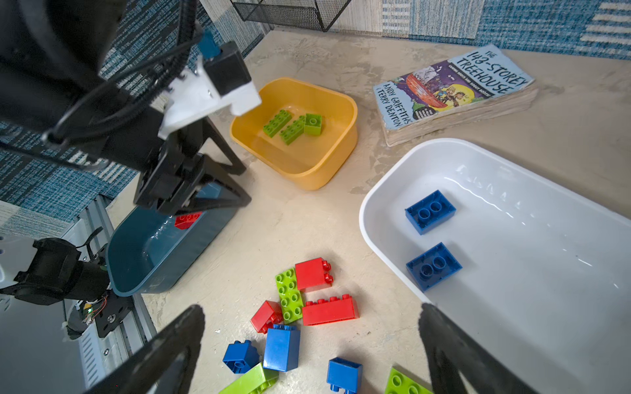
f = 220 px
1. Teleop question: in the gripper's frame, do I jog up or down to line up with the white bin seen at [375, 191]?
In the tool frame, pointing straight at the white bin seen at [375, 191] requires the gripper to move down.
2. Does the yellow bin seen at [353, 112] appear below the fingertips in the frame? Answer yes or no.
No.
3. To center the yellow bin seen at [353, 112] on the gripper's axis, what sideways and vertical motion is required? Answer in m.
Move the gripper 0.065 metres right and 0.039 metres up.
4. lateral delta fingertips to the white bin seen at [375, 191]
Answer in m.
0.077 metres right, approximately.
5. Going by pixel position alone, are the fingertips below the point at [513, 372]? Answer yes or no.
No.
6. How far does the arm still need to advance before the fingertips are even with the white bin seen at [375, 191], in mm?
189 millimetres or so.
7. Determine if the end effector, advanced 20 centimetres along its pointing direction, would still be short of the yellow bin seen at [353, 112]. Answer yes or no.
yes
